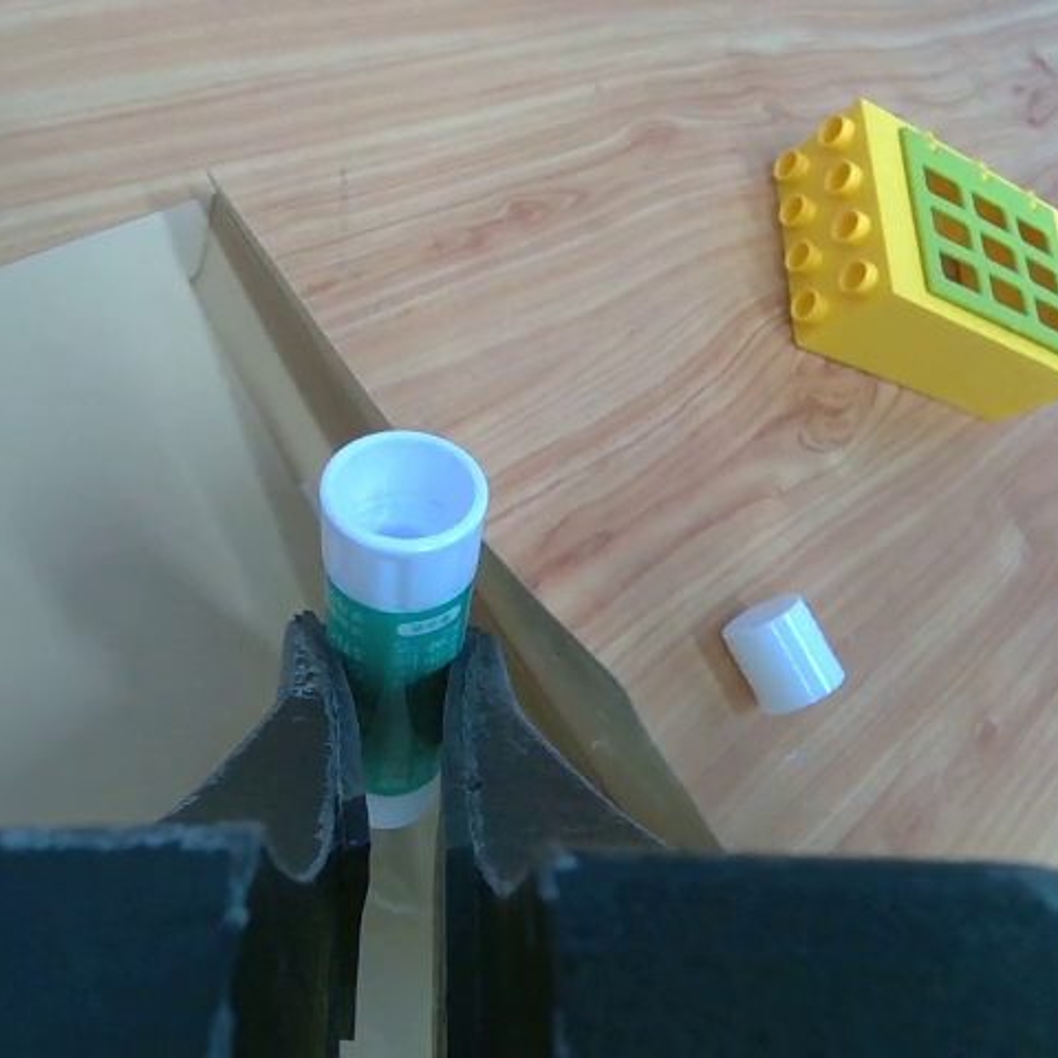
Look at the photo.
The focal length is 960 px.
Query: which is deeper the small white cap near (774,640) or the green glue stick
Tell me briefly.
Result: That would be the small white cap.
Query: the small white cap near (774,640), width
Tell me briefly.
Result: Best guess: 1.9 cm.
